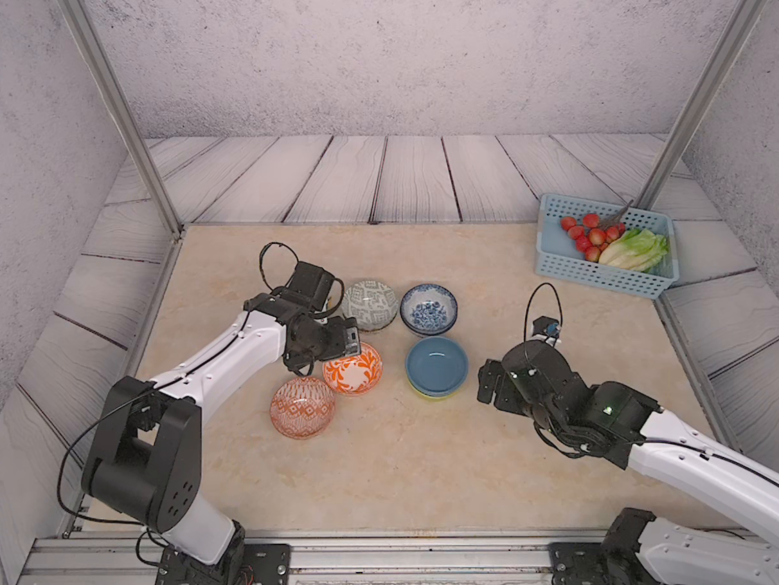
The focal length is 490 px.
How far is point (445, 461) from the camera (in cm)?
85.7
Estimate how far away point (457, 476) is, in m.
0.846
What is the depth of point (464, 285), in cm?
112.0
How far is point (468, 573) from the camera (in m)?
0.757
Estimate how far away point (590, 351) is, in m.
1.007
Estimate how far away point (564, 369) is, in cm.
58.7
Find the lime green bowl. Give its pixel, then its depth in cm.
(410, 383), 89.8 cm
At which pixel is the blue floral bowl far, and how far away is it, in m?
(427, 309), 1.038 m
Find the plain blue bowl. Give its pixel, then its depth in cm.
(435, 366), 92.6 cm
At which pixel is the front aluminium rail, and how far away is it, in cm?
(391, 566), 76.1 cm
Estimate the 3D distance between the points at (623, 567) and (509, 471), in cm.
22.9
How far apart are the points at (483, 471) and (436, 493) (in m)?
0.093
